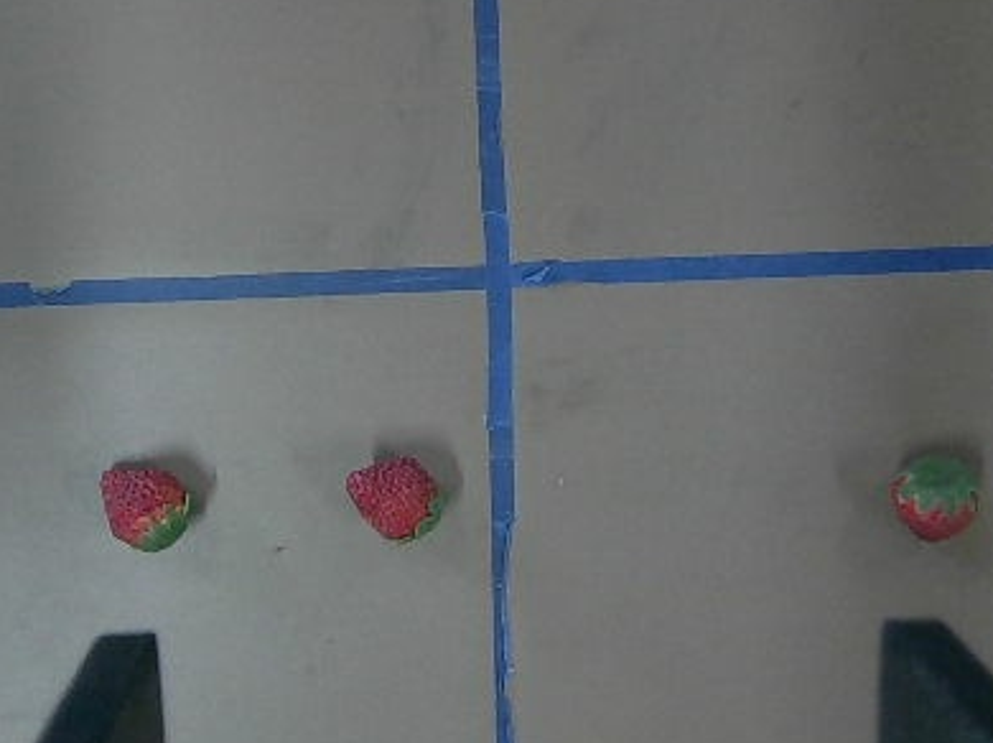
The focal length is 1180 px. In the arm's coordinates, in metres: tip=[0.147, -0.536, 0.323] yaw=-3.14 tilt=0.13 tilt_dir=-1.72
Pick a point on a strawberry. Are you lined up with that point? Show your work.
Strawberry: at (395, 494)
Where the gripper would land: (448, 391)
Gap right in the image ≈ -0.022 m
Gap up in the image ≈ -0.036 m
Image right, in the arm's axes = (cos(yaw), sin(yaw)) = (cos(-3.14), sin(-3.14)) = (-1.000, -0.002)
Image up, in the arm's axes = (-sin(yaw), cos(yaw)) = (0.002, -1.000)
Move = gap right × image right + gap up × image up = -0.022 × (-1.000, -0.002) + (-0.036) × (0.002, -1.000) = (0.022, 0.036) m
New position = tip + move = (0.147, -0.536) + (0.022, 0.036) = (0.169, -0.500) m
Distance to move = √(0.022² + 0.036²) = 0.042 m
Lined up (within 0.02 m)? 0.042 ≥ 0.02, so no
